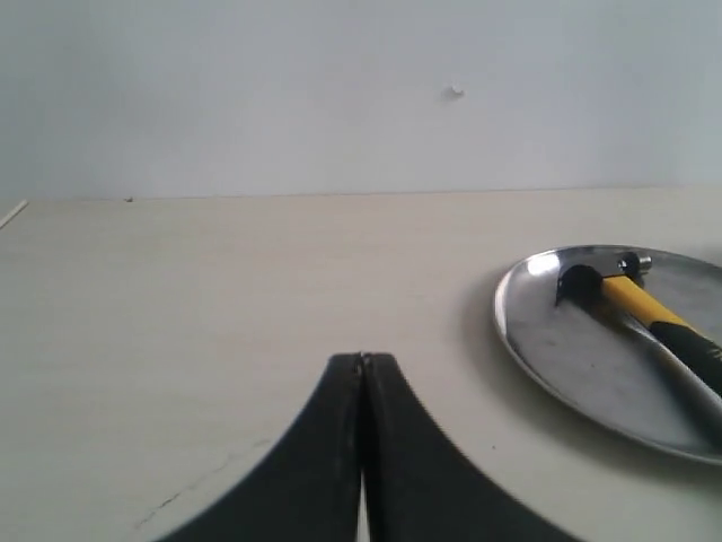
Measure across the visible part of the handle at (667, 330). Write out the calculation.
True span ≈ 2.4 cm
Opposite edges: (659, 340), (679, 317)
Apparent span = √((679 - 659)² + (340 - 317)²) = 30 px
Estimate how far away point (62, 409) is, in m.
0.386
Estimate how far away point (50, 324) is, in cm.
47.1
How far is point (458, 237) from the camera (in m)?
0.597
